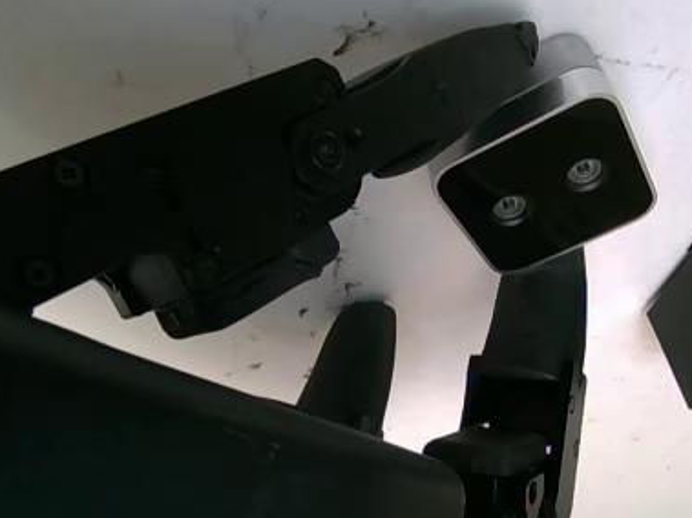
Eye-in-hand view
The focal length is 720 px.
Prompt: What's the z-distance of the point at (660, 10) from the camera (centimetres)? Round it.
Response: Roughly 15 cm.

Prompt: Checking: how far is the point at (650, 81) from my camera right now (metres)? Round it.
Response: 0.17 m or so.

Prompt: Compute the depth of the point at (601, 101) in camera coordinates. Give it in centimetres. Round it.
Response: 14 cm, roughly.

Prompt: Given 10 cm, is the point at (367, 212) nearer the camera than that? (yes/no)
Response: no

